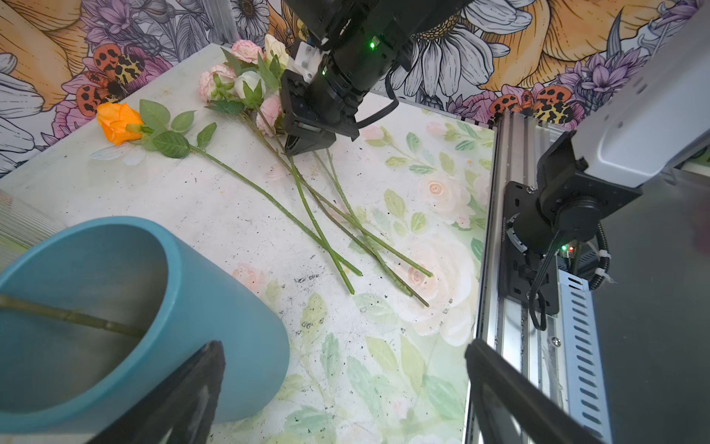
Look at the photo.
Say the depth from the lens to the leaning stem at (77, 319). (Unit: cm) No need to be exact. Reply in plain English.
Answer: The leaning stem at (77, 319) appears at a camera distance of 10 cm.
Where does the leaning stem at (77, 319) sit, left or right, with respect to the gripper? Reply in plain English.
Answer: In this image, the leaning stem at (77, 319) sits on the gripper's left.
